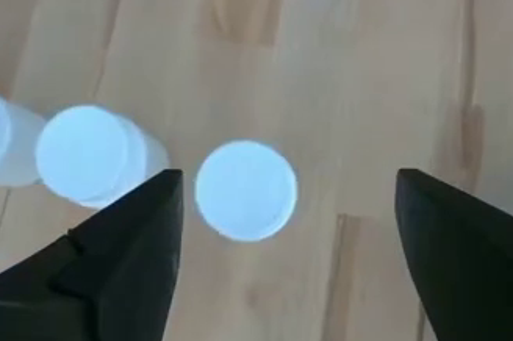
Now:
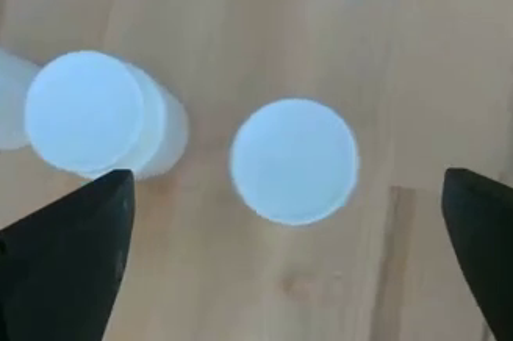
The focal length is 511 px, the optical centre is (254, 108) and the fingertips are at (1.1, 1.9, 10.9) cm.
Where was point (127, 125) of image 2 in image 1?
[115, 163]
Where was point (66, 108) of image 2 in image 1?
[69, 151]
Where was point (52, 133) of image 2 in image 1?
[61, 168]
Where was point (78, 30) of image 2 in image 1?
[78, 87]
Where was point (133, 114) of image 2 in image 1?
[120, 154]
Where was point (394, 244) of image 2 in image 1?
[341, 263]
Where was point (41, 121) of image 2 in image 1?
[51, 160]
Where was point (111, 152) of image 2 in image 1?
[105, 185]
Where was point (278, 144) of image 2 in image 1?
[232, 176]
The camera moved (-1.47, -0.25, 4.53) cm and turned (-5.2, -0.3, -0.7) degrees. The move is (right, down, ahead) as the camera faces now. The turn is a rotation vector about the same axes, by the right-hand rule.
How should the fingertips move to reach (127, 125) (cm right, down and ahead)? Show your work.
Match in image 1: (115, 163)
Lens distortion: small, but there's too little parallax to triangulate reliably
Depth ≈ 14.7 cm
Right of the camera = (x - centre x) × depth / focal length = (127 - 254) × 14.7 / 511 = -3.7 cm
Down from the camera = (y - centre y) × depth / focal length = (125 - 108) × 14.7 / 511 = 0.5 cm
Offset = (right, down, depth) - fingertips = (-3.7, 0.5, 14.7) - (1.1, 1.9, 10.9) = (-4.8, -1.4, 3.8) cm
Between the fingers? no
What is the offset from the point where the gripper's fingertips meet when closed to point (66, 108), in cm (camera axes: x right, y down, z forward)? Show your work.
Match in image 1: (69, 151)
Lens distortion: small
With the camera's turn undone = (69, 151) rotated by (5.2, 0.3, 0.7) degrees = (72, 102)
Shift in x = 72 - 66 = 6 px, too small to triangulate
Depth ≈ 14.7 cm
Right of the camera = (x - centre x) × depth / focal length = (66 - 254) × 14.7 / 511 = -5.4 cm
Down from the camera = (y - centre y) × depth / focal length = (108 - 108) × 14.7 / 511 = 0.0 cm
Offset = (right, down, depth) - fingertips = (-5.4, 0.0, 14.7) - (1.1, 1.9, 10.9) = (-6.5, -1.9, 3.8) cm
Between the fingers? no
